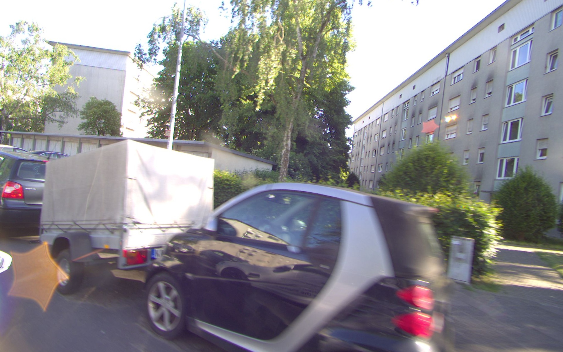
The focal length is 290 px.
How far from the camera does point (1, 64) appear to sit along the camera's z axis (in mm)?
29909

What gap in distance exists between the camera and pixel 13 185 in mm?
4788

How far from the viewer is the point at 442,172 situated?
644cm

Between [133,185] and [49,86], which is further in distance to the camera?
[49,86]

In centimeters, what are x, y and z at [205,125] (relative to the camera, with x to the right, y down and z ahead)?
(-899, -645, 3359)

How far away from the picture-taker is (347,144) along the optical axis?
35.3 m

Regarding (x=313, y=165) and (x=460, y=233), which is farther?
(x=313, y=165)

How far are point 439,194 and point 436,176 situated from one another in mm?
428

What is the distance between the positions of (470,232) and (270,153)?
1701cm

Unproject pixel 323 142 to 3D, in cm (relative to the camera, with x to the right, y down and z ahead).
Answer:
(356, -343, 2510)

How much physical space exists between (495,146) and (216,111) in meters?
24.3

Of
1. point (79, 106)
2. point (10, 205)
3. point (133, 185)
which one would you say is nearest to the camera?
point (133, 185)

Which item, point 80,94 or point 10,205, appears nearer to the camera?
point 10,205

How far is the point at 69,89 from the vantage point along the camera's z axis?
3689cm

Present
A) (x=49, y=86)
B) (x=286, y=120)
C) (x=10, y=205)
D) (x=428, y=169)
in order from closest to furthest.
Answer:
(x=10, y=205) < (x=428, y=169) < (x=286, y=120) < (x=49, y=86)

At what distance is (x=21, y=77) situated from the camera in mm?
31958

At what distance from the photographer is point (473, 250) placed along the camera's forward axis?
16.9 feet

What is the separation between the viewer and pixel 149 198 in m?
3.19

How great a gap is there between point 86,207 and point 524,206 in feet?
49.2

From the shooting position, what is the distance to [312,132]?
25.4 metres

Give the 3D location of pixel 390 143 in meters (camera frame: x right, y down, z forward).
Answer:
(16.30, -5.92, 43.73)

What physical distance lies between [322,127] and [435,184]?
2491cm

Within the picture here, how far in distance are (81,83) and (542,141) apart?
52322 millimetres
